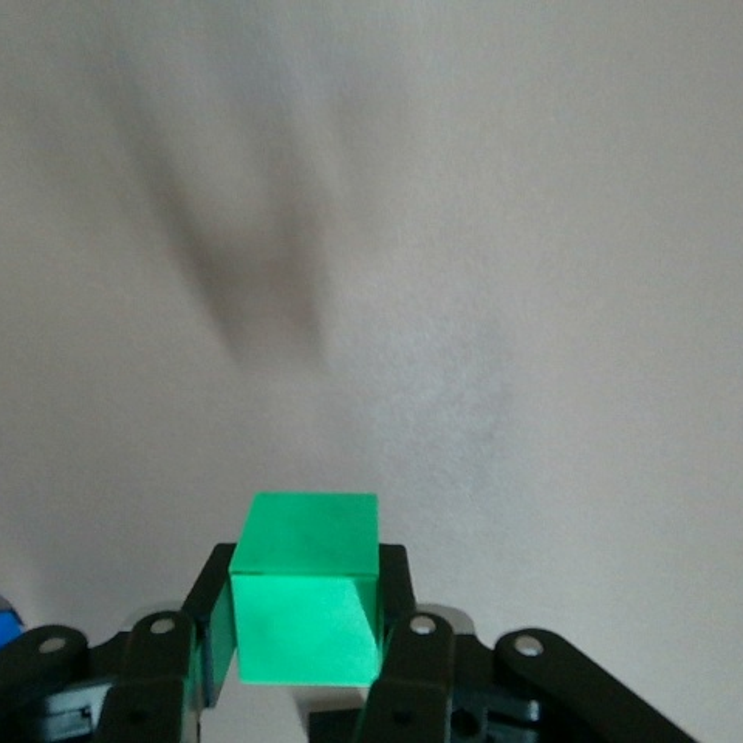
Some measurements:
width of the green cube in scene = 3.3cm
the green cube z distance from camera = 13.7cm
